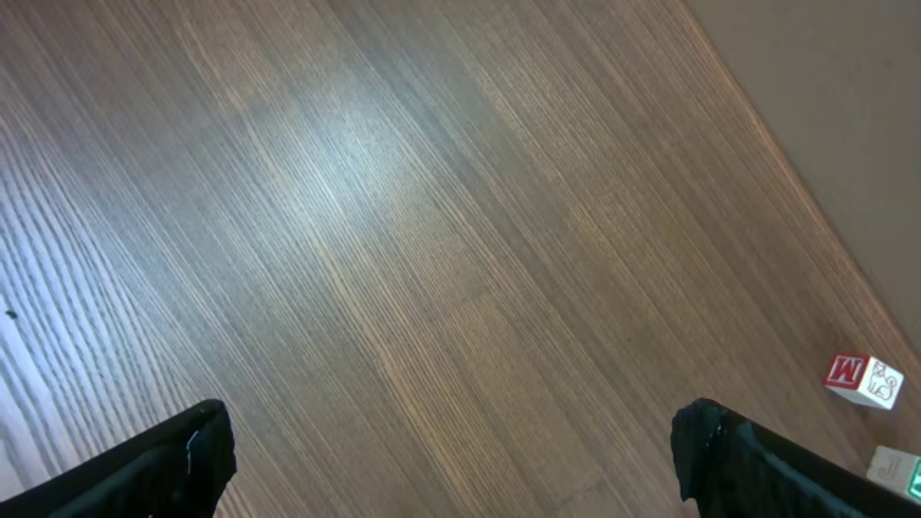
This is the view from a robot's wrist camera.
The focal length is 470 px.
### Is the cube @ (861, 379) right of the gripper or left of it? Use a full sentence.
Measured against the claw, the cube @ (861, 379) lies right.

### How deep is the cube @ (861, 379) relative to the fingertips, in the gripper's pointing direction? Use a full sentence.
Only counting the approach direction, the cube @ (861, 379) is forward of the fingertip plane by 8.0 inches.

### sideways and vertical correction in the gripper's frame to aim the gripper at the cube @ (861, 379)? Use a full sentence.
The in-plane displacement from the gripper axis to the cube @ (861, 379) amounts to 11.8 inches to the right and 6.4 inches down.

